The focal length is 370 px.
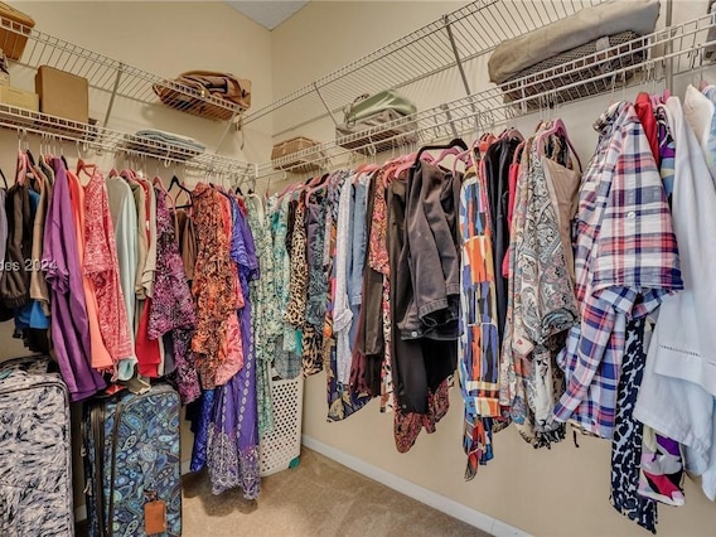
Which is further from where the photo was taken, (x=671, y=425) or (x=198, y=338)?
(x=198, y=338)

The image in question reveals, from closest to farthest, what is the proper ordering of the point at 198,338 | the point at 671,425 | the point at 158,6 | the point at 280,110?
the point at 671,425 → the point at 198,338 → the point at 158,6 → the point at 280,110

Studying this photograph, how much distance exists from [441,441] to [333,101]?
6.22 feet

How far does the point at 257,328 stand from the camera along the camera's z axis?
5.74ft

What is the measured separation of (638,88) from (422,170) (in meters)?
0.71

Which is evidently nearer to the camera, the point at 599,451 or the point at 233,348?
the point at 599,451

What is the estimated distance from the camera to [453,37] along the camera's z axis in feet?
4.77

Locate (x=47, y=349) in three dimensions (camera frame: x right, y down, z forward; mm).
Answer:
(-1207, 316, 1443)

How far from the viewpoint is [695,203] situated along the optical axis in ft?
2.29

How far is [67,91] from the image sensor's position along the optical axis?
1.47 m

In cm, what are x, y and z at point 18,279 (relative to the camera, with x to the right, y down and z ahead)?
(-108, 3, 119)

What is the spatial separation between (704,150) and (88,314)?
1.79 meters

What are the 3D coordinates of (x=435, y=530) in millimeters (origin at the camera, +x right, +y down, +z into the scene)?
(337, 1131, 1580)

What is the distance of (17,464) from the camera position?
3.87 ft

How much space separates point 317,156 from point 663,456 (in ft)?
6.00

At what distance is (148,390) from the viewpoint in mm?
1518

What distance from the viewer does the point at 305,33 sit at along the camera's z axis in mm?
2251

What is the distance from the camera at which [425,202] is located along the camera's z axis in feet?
3.44

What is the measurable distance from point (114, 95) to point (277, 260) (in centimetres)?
117

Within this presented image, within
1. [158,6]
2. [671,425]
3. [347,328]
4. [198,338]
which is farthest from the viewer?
[158,6]

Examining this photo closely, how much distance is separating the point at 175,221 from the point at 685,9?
196 centimetres

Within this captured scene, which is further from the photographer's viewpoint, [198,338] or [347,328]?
[198,338]

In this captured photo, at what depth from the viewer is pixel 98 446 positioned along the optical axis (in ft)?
4.66
